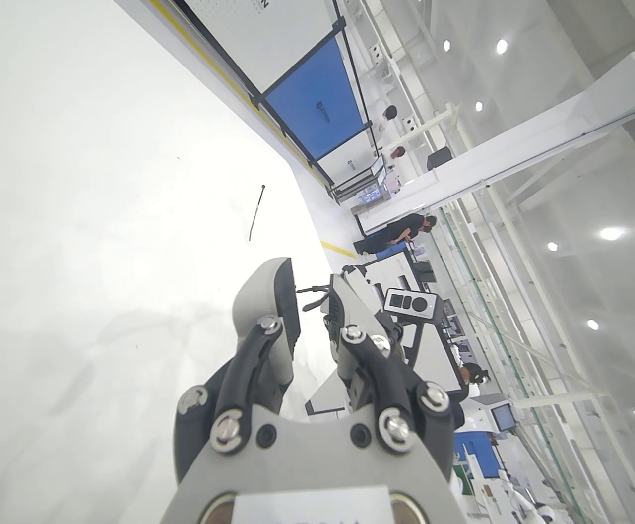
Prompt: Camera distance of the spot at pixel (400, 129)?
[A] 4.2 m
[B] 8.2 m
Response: [A]

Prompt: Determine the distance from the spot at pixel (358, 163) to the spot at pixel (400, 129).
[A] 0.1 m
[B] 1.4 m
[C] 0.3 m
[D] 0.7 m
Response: [B]

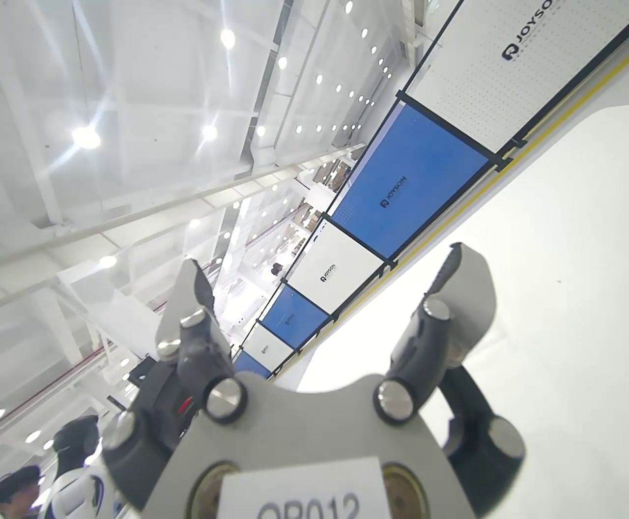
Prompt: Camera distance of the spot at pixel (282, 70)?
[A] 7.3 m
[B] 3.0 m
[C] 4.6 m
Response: [A]

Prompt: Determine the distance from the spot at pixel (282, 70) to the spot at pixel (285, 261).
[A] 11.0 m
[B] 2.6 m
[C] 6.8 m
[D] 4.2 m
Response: [C]

